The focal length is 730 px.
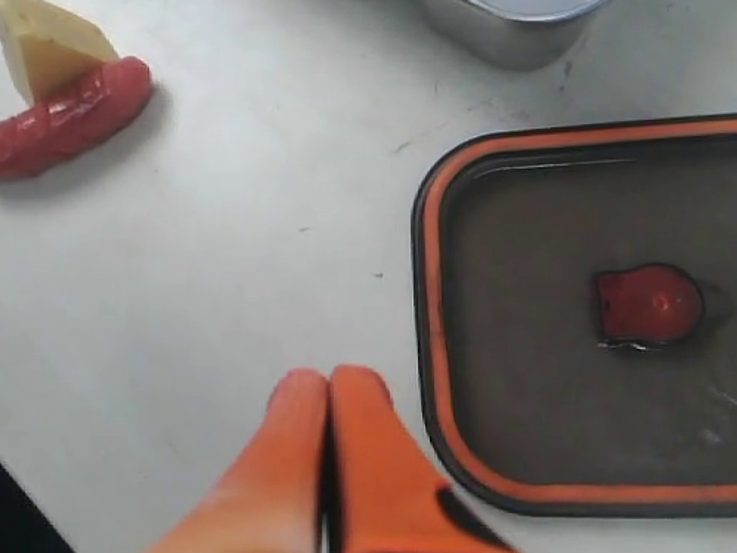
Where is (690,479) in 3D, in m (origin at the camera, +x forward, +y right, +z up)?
(0.282, 0.118, -0.074)

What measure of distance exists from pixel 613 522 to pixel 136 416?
0.636 feet

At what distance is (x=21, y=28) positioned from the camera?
11.45 inches

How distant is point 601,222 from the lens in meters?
0.307

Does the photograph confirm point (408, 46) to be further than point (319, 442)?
Yes

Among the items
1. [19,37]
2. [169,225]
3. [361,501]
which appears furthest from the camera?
[169,225]

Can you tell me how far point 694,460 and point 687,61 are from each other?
0.167m

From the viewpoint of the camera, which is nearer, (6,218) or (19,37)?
(19,37)

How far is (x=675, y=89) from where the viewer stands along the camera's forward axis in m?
0.318

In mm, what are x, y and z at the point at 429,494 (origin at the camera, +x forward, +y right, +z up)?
(82, 7, -24)

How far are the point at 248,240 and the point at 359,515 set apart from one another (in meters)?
0.254

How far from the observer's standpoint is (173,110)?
34.2 centimetres

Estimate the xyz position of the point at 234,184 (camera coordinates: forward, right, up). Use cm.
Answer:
(33.0, -6.2, 4.2)

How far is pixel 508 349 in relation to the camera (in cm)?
30.0

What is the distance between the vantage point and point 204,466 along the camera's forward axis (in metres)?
0.304

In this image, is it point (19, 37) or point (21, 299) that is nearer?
point (19, 37)

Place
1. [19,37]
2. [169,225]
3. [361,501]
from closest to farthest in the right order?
[361,501], [19,37], [169,225]

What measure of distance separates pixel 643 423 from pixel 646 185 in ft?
0.316

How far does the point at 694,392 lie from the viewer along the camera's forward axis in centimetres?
28.9

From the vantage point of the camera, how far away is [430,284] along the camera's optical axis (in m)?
0.299

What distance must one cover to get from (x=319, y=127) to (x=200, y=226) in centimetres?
7.1

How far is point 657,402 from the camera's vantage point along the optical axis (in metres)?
0.290

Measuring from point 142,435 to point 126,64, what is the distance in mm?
167
